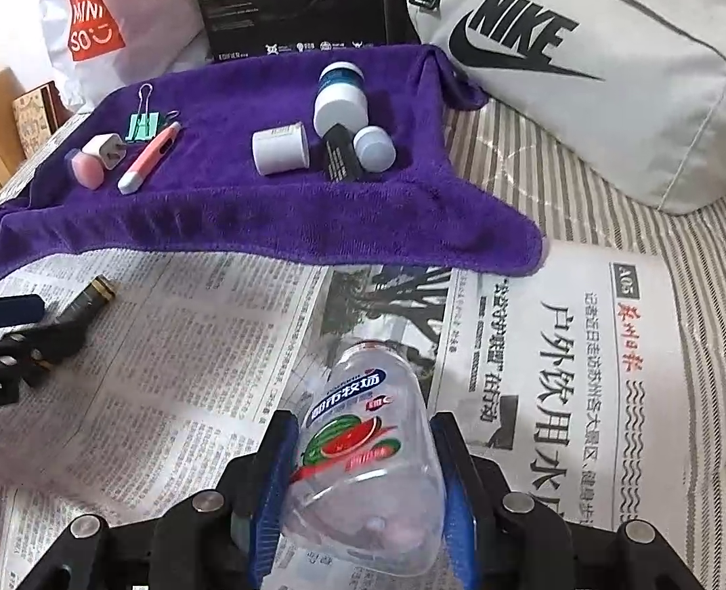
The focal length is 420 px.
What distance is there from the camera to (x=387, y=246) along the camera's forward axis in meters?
0.200

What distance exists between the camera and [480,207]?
18.1 cm

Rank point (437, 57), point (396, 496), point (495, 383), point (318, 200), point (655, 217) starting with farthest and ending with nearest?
point (437, 57), point (655, 217), point (318, 200), point (495, 383), point (396, 496)

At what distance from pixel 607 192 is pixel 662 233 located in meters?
0.046

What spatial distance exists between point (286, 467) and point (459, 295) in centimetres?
12.1

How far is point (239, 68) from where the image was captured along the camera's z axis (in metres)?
0.334

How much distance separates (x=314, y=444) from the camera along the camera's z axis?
0.329ft

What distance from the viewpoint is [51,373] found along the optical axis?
18.5 centimetres

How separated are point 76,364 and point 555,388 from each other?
240 millimetres

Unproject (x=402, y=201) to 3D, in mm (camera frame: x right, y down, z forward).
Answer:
(18, -43, 186)

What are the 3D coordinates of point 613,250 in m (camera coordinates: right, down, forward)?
(0.133, -0.025, 0.191)

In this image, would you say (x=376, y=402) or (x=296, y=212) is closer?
(x=376, y=402)

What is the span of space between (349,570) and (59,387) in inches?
7.02

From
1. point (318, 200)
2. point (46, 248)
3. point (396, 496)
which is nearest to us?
point (396, 496)

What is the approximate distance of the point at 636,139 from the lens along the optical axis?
0.197m

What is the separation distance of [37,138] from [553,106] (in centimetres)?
94.4

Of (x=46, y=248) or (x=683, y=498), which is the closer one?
(x=683, y=498)

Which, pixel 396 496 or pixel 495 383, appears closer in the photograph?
pixel 396 496

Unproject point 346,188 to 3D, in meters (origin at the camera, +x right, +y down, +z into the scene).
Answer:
(-0.008, -0.049, 0.189)

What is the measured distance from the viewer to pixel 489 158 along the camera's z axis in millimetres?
261

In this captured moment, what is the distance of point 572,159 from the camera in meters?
0.256

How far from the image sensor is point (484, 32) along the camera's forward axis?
0.260m

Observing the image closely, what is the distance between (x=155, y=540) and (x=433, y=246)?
6.64 inches
